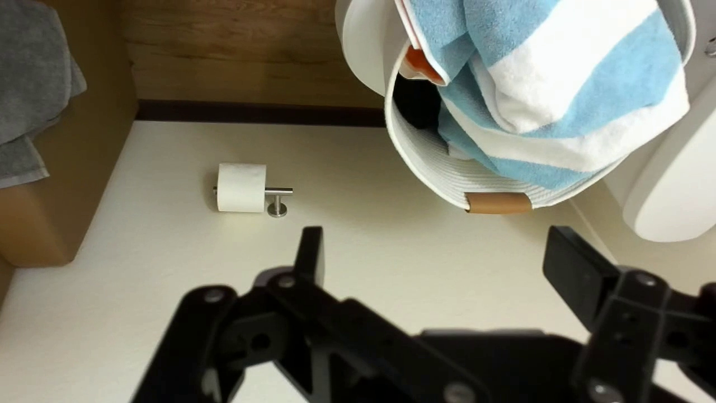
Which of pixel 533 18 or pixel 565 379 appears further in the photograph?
pixel 533 18

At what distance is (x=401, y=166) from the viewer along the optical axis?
1.275 metres

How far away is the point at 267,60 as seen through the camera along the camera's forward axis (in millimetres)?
1303

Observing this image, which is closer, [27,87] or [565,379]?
[565,379]

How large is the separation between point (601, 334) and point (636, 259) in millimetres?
1229

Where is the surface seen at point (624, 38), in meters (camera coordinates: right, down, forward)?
(0.293, -0.182, 0.457)

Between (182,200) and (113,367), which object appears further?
(182,200)

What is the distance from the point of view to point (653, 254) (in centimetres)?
105.4

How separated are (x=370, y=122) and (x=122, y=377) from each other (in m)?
1.021

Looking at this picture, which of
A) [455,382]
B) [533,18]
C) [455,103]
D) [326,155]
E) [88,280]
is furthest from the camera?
[326,155]

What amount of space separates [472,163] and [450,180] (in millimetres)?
92

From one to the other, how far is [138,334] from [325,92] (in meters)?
0.936

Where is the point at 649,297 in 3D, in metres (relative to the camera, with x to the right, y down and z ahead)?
(0.076, 0.025, 0.108)

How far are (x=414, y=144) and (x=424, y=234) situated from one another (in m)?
0.457

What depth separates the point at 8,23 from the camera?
1.817 feet

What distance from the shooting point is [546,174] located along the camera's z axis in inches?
24.98

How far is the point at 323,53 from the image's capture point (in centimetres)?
132.4

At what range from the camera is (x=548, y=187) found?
0.666m

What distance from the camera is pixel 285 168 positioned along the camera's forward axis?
118.5 cm

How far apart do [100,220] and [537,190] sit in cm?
94.0

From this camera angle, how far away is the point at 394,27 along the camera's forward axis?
52.1 centimetres

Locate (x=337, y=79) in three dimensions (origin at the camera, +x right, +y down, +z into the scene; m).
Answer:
(-0.079, -0.416, 1.385)

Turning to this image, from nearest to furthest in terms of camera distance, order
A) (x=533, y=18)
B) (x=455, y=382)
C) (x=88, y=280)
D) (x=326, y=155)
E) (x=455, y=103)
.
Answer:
(x=455, y=382) → (x=533, y=18) → (x=455, y=103) → (x=88, y=280) → (x=326, y=155)
